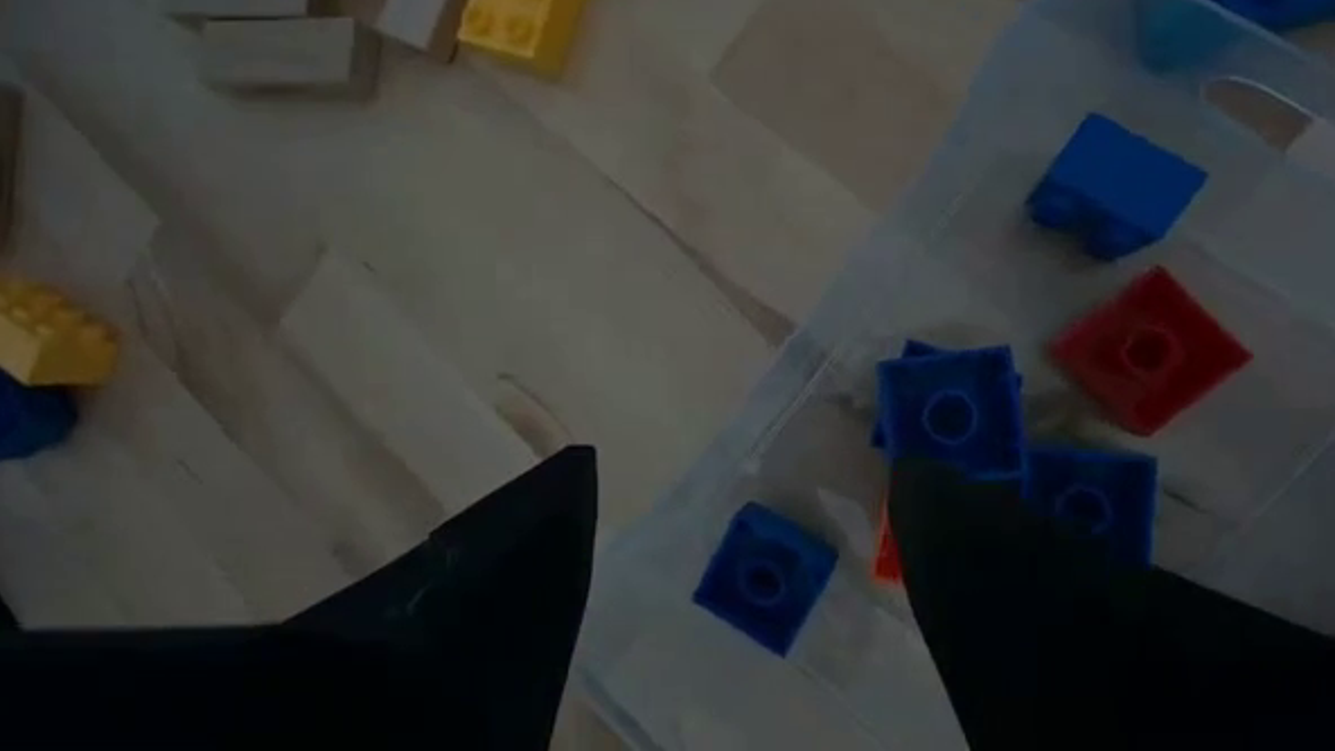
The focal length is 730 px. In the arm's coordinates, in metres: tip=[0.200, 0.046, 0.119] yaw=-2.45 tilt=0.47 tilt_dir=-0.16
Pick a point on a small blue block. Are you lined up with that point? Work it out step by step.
Small blue block: pixel (770, 571)
Spot straight below the gripper: (844, 402)
Offset right in the image ≈ -0.019 m
Offset up in the image ≈ -0.049 m
Image right, in the arm's axes = (cos(yaw), sin(yaw)) = (cos(-2.45), sin(-2.45)) = (-0.770, -0.638)
Image up, in the arm's axes = (-sin(yaw), cos(yaw)) = (0.638, -0.770)
Move = offset right × image right + offset up × image up = -0.019 × (-0.770, -0.638) + (-0.049) × (0.638, -0.770) = (-0.017, 0.050) m
New position = tip + move = (0.200, 0.046) + (-0.017, 0.050) = (0.183, 0.096) m
Distance to move = √((-0.017)² + 0.050²) = 0.053 m
Lined up (within 0.02 m)? 0.053 ≥ 0.02, so no
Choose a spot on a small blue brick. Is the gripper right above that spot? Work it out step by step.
Small blue brick: pixel (16, 416)
Spot straight below the gripper: (844, 402)
Offset right in the image ≈ -0.342 m
Offset up in the image ≈ -0.014 m
Image right, in the arm's axes = (cos(yaw), sin(yaw)) = (cos(-2.45), sin(-2.45)) = (-0.770, -0.638)
Image up, in the arm's axes = (-sin(yaw), cos(yaw)) = (0.638, -0.770)
Move = offset right × image right + offset up × image up = -0.342 × (-0.770, -0.638) + (-0.014) × (0.638, -0.770) = (0.254, 0.229) m
New position = tip + move = (0.200, 0.046) + (0.254, 0.229) = (0.454, 0.275) m
Distance to move = √(0.254² + 0.229²) = 0.342 m
Lined up (within 0.02 m)? 0.342 ≥ 0.02, so no
